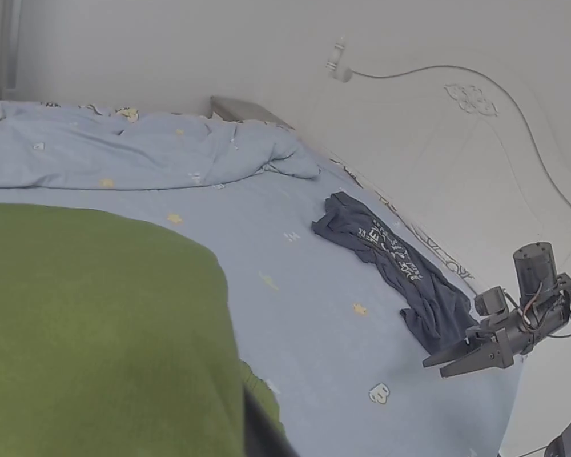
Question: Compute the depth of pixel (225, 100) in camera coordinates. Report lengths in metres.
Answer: About 1.694 m.

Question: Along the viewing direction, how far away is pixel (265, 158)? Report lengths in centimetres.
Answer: About 103.2 cm.

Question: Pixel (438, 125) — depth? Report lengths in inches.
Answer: About 44.6 in.

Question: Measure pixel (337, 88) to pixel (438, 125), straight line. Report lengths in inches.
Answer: About 21.6 in.

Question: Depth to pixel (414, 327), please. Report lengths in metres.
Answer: About 0.696 m.

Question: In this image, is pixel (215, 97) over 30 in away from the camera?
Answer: Yes.

